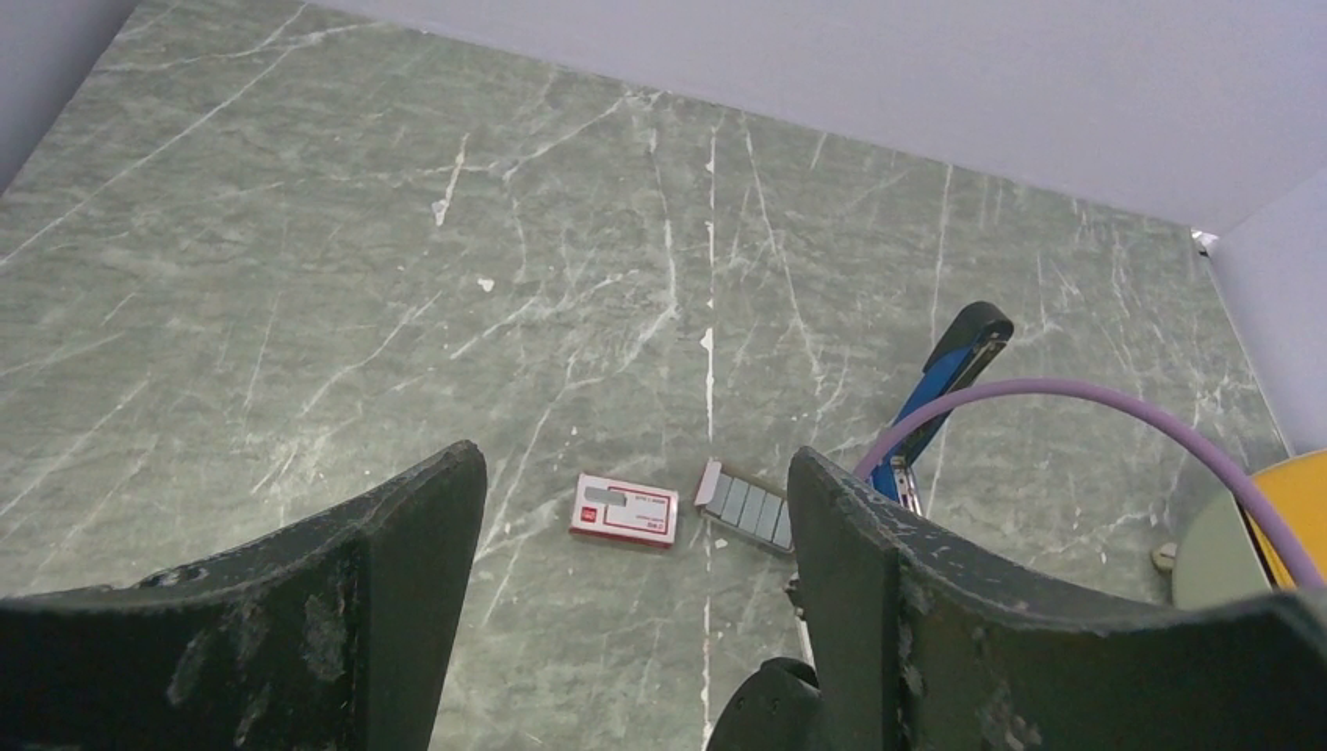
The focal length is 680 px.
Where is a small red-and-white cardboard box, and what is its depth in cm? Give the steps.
Location: (623, 509)
Endpoints: (575, 502), (677, 519)
Span in pixels = sqrt((677 - 575)^2 + (519 - 502)^2) = 103 px
True span: about 6.9 cm
Depth = focal length * true span / span in pixels = 680 * 6.9 / 103 = 45.6 cm
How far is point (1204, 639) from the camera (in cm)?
3.9
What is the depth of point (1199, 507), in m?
0.600
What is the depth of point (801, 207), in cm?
64.8
